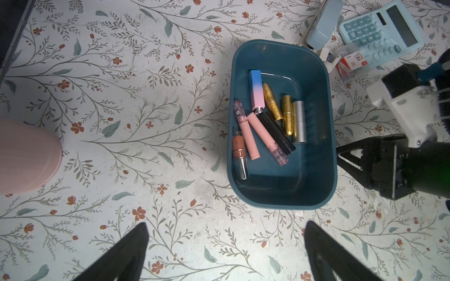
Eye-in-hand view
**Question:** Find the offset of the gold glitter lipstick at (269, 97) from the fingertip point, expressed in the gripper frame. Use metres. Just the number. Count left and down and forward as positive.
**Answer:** (-0.083, -0.022, 0.230)

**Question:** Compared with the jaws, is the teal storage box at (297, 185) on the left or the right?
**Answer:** right

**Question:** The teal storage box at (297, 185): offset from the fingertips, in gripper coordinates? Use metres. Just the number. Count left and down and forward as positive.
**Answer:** (-0.131, 0.108, 0.156)

